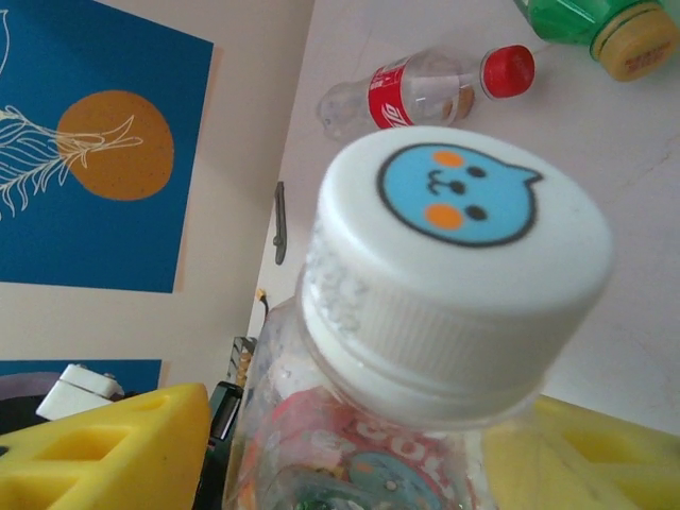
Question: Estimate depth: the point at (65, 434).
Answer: Roughly 6.9 centimeters from the viewpoint.

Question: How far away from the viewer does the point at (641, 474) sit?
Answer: Approximately 5.8 centimeters.

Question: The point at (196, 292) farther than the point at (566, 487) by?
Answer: It's 66.4 centimeters deeper.

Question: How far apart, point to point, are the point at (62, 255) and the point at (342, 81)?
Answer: Somewhere around 48.0 centimeters.

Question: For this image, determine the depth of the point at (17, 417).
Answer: Somewhere near 15.8 centimeters.

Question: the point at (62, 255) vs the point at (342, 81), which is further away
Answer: That's the point at (62, 255).

